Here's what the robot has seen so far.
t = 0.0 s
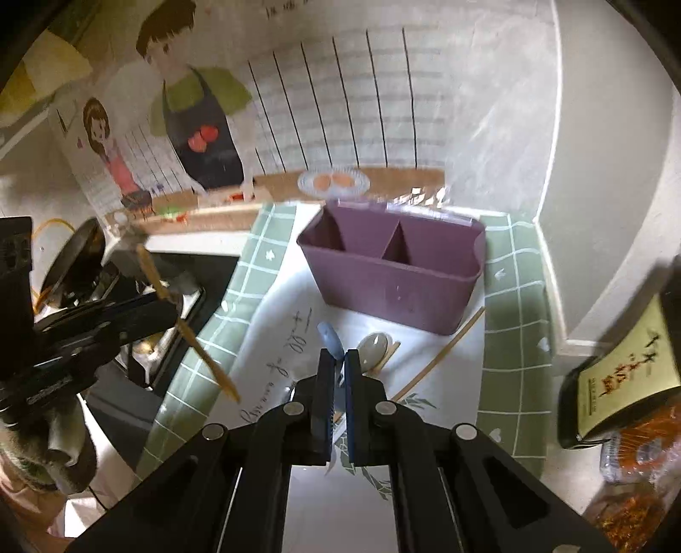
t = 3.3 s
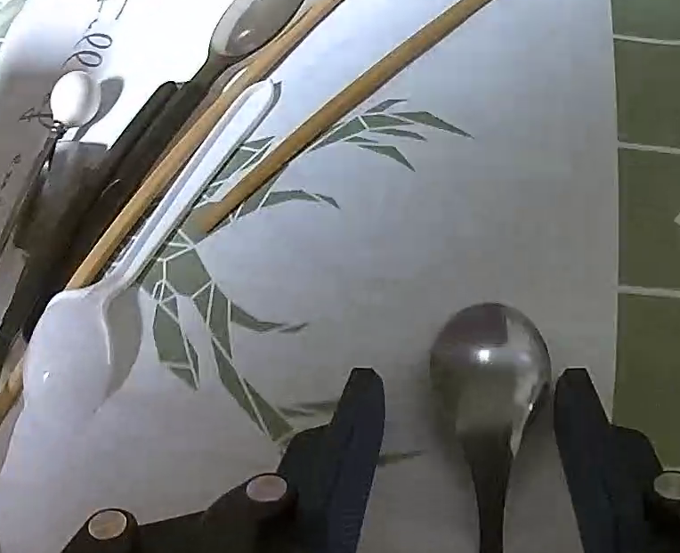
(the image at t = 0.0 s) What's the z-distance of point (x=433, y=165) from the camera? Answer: 302 millimeters
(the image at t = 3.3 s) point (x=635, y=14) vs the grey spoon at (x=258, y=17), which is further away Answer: the grey spoon at (x=258, y=17)
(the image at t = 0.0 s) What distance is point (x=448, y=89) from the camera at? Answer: 213 millimeters
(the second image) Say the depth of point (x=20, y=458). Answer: 148 millimeters
